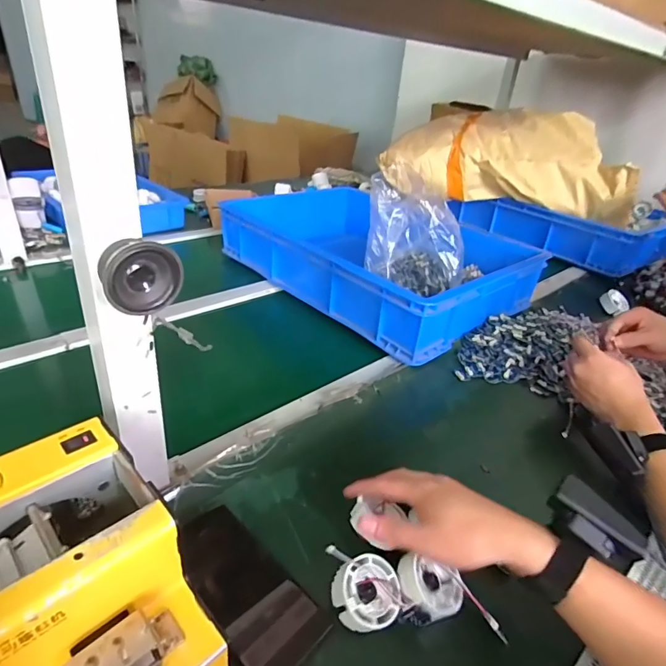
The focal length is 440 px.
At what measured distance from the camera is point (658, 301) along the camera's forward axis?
104.0cm

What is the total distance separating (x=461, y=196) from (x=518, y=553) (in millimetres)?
1105

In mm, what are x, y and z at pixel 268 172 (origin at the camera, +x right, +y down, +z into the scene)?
(-366, -911, 2487)

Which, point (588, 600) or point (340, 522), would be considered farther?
point (340, 522)

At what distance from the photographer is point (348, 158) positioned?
8.165 feet

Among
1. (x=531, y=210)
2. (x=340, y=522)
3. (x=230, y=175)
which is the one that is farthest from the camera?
(x=230, y=175)

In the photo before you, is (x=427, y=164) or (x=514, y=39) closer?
(x=427, y=164)

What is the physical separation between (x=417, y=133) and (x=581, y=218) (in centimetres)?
49.3

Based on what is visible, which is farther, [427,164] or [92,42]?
[427,164]

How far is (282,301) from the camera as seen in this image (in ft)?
3.009

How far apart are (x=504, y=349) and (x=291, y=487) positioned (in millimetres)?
451

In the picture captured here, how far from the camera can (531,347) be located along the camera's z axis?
75.0cm

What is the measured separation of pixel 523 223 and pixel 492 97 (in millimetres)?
903

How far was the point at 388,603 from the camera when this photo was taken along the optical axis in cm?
36.8

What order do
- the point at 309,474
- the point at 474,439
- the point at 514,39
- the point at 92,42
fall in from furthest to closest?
the point at 514,39, the point at 474,439, the point at 309,474, the point at 92,42

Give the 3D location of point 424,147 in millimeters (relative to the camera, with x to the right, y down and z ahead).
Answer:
(253, -513, 1218)

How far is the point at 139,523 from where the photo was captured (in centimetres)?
27.5

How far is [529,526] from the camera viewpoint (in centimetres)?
35.6

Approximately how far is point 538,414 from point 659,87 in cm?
154.6

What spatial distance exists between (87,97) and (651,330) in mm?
780

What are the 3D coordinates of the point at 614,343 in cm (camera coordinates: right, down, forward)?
(43.1, 1.6, 67.3)

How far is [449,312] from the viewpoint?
71.5cm

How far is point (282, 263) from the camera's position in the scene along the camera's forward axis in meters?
0.883
